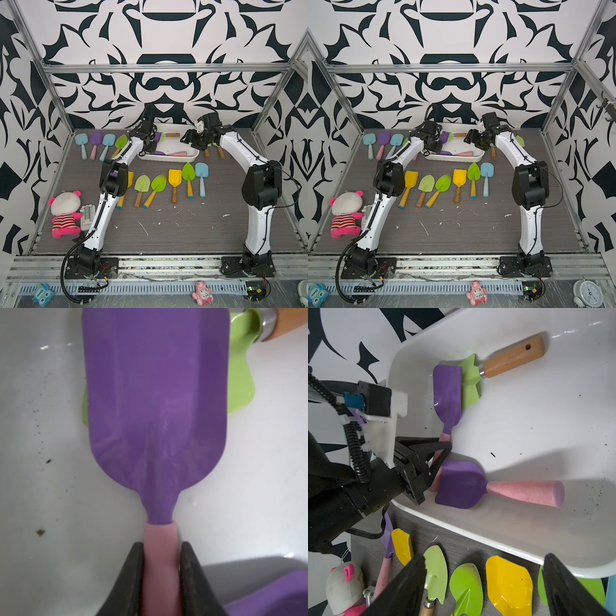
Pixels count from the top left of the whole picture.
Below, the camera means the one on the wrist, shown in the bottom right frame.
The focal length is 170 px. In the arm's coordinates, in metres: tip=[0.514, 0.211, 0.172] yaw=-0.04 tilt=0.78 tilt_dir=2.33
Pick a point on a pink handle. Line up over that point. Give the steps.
Pink handle: at (527, 492)
Going straight down, the gripper lands at: (555, 513)
Error right in the image: about -0.027 m
Error up in the image: about 0.023 m
Image right, in the arm's axes = (cos(yaw), sin(yaw)) = (cos(-0.04), sin(-0.04)) = (0.999, -0.040)
Image up, in the arm's axes = (-sin(yaw), cos(yaw)) = (0.040, 0.999)
Move = error right * image right + error up * image up = -0.027 * (0.999, -0.040) + 0.023 * (0.040, 0.999) = (-0.026, 0.024) m
Goal = tip + move = (0.514, 0.211) + (-0.026, 0.024) = (0.488, 0.235) m
Length of the move = sqrt((-0.026)^2 + 0.024^2) = 0.035 m
Lined up before the move (within 0.02 m)? 0.035 >= 0.02, so no
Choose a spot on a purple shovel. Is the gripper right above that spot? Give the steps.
Purple shovel: at (448, 393)
Going straight down, the gripper lands at: (555, 513)
Error right in the image: about -0.160 m
Error up in the image: about 0.166 m
Image right, in the arm's axes = (cos(yaw), sin(yaw)) = (cos(-0.04), sin(-0.04)) = (0.999, -0.040)
Image up, in the arm's axes = (-sin(yaw), cos(yaw)) = (0.040, 0.999)
Move = error right * image right + error up * image up = -0.160 * (0.999, -0.040) + 0.166 * (0.040, 0.999) = (-0.153, 0.172) m
Goal = tip + move = (0.514, 0.211) + (-0.153, 0.172) = (0.361, 0.383) m
Length of the move = sqrt((-0.153)^2 + 0.172^2) = 0.230 m
Lined up (within 0.02 m)? 0.230 >= 0.02, so no
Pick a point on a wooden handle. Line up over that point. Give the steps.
Wooden handle: at (512, 357)
Going straight down, the gripper lands at: (555, 513)
Error right in the image: about -0.043 m
Error up in the image: about 0.183 m
Image right, in the arm's axes = (cos(yaw), sin(yaw)) = (cos(-0.04), sin(-0.04)) = (0.999, -0.040)
Image up, in the arm's axes = (-sin(yaw), cos(yaw)) = (0.040, 0.999)
Move = error right * image right + error up * image up = -0.043 * (0.999, -0.040) + 0.183 * (0.040, 0.999) = (-0.036, 0.185) m
Goal = tip + move = (0.514, 0.211) + (-0.036, 0.185) = (0.478, 0.396) m
Length of the move = sqrt((-0.036)^2 + 0.185^2) = 0.188 m
Lined up before the move (within 0.02 m)? 0.188 >= 0.02, so no
